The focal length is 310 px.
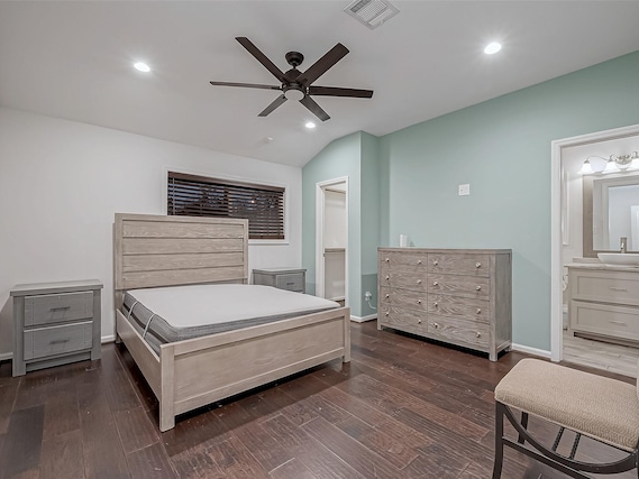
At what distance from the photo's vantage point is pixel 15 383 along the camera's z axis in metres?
2.43

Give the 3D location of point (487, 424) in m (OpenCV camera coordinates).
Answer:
(1.05, 1.16, 1.96)

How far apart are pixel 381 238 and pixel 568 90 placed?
258cm

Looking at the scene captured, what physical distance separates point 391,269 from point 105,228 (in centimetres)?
337

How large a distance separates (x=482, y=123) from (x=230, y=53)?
2.76 m

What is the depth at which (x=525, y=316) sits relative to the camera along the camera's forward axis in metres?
3.21

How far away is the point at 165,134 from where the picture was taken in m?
3.78

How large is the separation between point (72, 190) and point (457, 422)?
4.09 meters

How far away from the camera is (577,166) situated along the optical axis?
445 centimetres

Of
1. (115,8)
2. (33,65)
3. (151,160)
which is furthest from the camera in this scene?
(151,160)

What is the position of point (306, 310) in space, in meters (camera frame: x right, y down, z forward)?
(-0.12, 0.61, 2.67)

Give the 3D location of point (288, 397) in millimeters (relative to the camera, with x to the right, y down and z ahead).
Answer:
(-237, 1176, 2294)

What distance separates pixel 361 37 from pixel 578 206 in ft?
13.2

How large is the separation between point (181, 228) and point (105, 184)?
0.93 meters

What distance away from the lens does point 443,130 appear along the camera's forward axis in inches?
153

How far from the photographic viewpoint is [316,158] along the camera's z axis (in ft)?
16.7

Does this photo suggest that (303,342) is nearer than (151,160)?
Yes

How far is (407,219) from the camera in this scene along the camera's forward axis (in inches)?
169

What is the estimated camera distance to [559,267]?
9.82 feet

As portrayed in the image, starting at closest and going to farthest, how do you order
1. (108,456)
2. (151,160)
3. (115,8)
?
(108,456)
(115,8)
(151,160)

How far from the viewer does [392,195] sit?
447cm

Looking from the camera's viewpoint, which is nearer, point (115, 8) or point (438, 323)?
point (115, 8)
